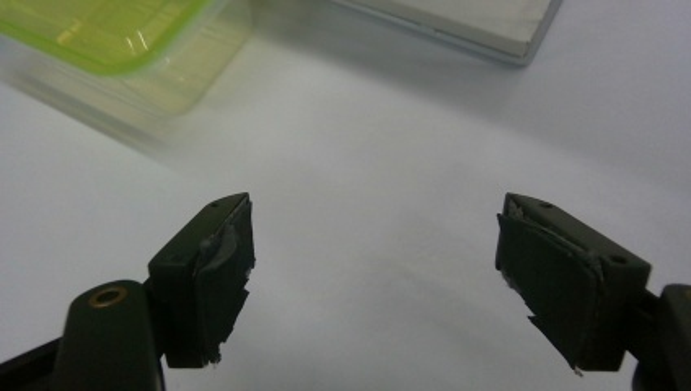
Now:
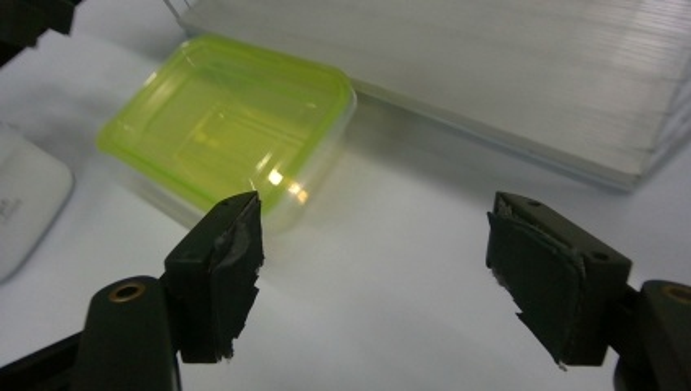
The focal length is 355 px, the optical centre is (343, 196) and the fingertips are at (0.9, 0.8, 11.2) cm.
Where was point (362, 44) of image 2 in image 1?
out of view
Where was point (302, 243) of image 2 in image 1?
[200, 124]
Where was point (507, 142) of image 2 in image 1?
[413, 23]
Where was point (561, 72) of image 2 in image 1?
out of view
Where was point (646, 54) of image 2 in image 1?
out of view
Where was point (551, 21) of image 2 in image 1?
out of view
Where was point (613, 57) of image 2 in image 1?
out of view
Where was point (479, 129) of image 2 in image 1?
[385, 9]
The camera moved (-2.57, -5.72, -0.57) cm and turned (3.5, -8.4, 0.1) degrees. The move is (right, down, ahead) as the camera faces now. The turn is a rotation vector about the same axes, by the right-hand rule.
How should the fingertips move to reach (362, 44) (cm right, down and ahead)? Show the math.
In image 1: out of view, so can't triangulate
Estimated depth ≈ 26.2 cm
Right of the camera = (x − centre x) × depth ÷ focal length = (362 − 343) × 26.2 ÷ 355 = 1.4 cm
Down from the camera = (y − centre y) × depth ÷ focal length = (44 − 196) × 26.2 ÷ 355 = -11.2 cm
From the fingertips = (right, down, depth) − fingertips = (1.4, -11.2, 26.2) − (0.9, 0.8, 11.2) = (0.5, -12.0, 15.0) cm
If I closed now, would that point be between the fingertips? no
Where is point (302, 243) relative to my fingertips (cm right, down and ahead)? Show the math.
In image 1: (200, 124)
Lens distortion: small
With the camera's turn undone = (200, 124) rotated by (-3.5, 8.4, -0.1) degrees = (259, 149)
Parallax in y = 149 − 243 = -94 px
Pixels from centre = 149 − 196 = -47 px
Depth = (focal length × move down − pixels from centre × move ahead) ÷ parallax = (355 × (-5.72) − (-47) × (-0.57)) ÷ (-94) = (-2030.6 − 26.79) ÷ (-94) = -2057.39 ÷ (-94) = 21.9 cm
Right of the camera = (x − centre x) × depth ÷ focal length = (302 − 343) × 21.9 ÷ 355 = -2.5 cm
Down from the camera = (y − centre y) × depth ÷ focal length = (243 − 196) × 21.9 ÷ 355 = 2.9 cm
From the fingertips = (right, down, depth) − fingertips = (-2.5, 2.9, 21.9) − (0.9, 0.8, 11.2) = (-3.4, 2.1, 10.7) cm
If I closed now, would that point be between the fingertips? no
